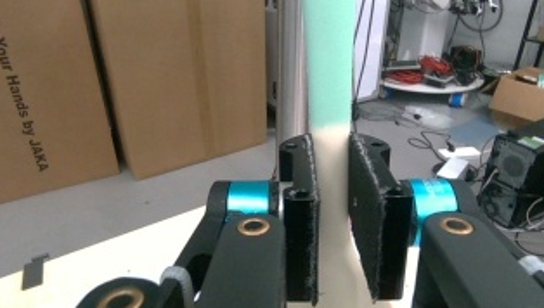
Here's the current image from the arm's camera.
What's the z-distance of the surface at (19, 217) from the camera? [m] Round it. approx. 1.56 m
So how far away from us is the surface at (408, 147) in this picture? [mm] approx. 2109 mm
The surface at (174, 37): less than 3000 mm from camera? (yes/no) yes
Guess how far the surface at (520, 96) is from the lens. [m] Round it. approx. 2.21 m
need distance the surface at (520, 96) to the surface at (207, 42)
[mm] approx. 1884 mm
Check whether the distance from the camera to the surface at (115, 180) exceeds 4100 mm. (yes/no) no
